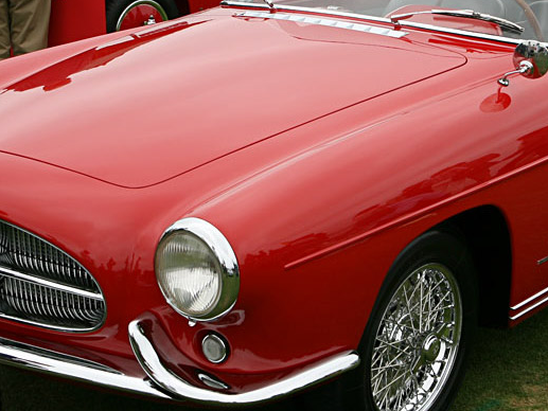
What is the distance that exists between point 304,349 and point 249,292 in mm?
245

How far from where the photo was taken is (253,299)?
2535mm

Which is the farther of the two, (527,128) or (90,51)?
(90,51)

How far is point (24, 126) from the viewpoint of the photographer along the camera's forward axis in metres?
3.20

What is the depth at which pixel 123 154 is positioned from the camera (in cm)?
296

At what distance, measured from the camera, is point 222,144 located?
295cm

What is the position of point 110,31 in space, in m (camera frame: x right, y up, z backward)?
(-1.21, 1.30, -7.88)

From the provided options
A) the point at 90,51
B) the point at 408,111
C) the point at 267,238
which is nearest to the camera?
the point at 267,238

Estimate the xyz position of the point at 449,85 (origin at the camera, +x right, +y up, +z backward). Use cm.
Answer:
(56, 38, -332)

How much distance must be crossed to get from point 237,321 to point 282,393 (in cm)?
21

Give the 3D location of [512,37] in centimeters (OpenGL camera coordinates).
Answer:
(84, 59, -366)

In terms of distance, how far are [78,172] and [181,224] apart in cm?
47

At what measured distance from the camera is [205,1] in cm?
800

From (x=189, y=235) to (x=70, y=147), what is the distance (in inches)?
25.8

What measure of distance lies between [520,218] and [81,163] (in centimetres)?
135

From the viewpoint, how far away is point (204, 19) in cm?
423

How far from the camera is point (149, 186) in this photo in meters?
2.78

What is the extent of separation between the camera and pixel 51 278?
2.80 m

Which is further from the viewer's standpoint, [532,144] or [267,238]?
[532,144]

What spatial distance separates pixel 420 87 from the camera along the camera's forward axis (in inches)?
130

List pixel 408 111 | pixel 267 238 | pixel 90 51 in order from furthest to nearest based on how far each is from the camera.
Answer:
pixel 90 51
pixel 408 111
pixel 267 238

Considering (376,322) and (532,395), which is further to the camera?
(532,395)

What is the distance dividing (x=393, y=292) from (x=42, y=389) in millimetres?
1341
